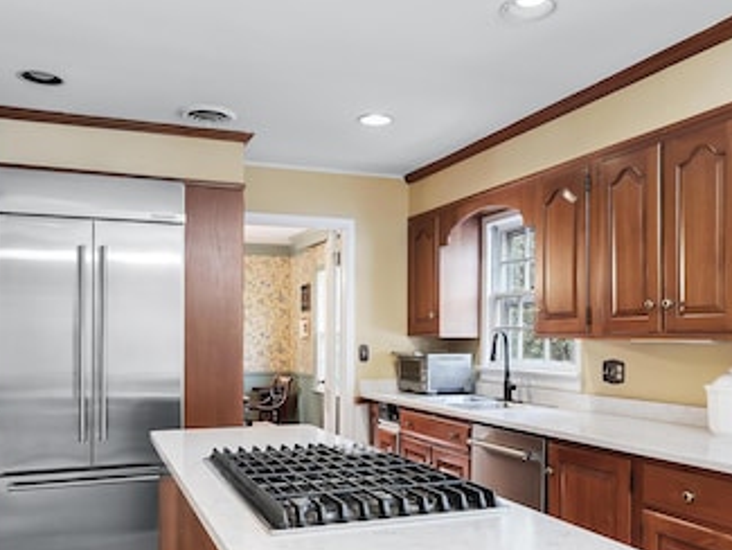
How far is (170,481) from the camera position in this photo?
249 cm

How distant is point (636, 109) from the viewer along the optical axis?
3.26m

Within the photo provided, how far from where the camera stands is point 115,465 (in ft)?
12.9

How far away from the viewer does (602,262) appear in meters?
3.40

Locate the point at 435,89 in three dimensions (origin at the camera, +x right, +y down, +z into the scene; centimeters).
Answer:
(33, -87, 360)

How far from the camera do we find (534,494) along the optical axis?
3171 millimetres

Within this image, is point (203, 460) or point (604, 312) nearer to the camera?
point (203, 460)

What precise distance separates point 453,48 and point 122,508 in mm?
2856

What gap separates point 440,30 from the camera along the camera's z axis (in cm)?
293

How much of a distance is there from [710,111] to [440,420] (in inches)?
81.9

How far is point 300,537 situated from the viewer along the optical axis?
1.45 m

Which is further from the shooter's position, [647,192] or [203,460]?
[647,192]

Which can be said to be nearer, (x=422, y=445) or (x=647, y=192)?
(x=647, y=192)

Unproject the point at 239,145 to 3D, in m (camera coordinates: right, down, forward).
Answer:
(-0.73, -0.75, 4.43)

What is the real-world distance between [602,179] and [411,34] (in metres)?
1.13

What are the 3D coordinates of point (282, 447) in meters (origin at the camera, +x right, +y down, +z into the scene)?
(-0.27, 0.55, 2.35)

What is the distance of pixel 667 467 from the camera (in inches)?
98.7

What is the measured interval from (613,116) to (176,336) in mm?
2503

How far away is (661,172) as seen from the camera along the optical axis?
3079mm

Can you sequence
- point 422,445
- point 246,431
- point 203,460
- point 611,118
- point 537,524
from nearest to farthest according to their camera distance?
point 537,524 < point 203,460 < point 246,431 < point 611,118 < point 422,445

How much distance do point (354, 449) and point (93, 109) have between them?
2.57 meters

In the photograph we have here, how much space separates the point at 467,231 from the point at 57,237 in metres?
2.50

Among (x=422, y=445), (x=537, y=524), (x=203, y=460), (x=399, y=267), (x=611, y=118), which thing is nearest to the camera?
(x=537, y=524)
